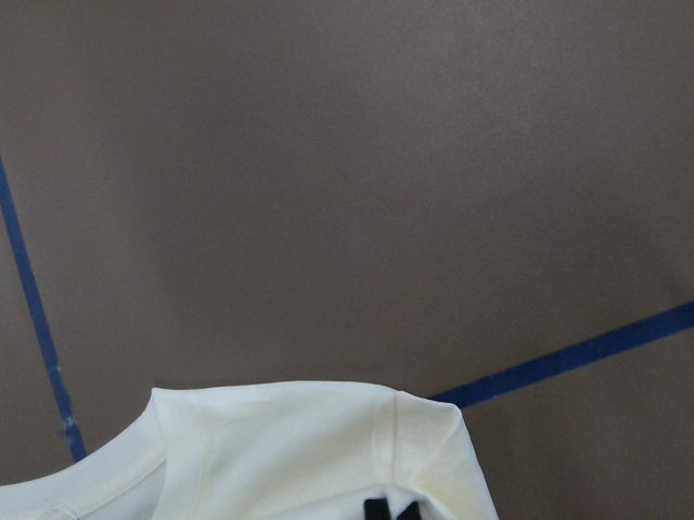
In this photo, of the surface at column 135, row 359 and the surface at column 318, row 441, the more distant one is the surface at column 135, row 359.
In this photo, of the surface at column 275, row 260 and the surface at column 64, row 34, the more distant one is the surface at column 64, row 34.
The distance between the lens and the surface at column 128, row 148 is 11.7 inches.
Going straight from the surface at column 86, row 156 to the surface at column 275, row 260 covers 5.6 inches.
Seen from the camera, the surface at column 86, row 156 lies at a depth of 12.0 inches.
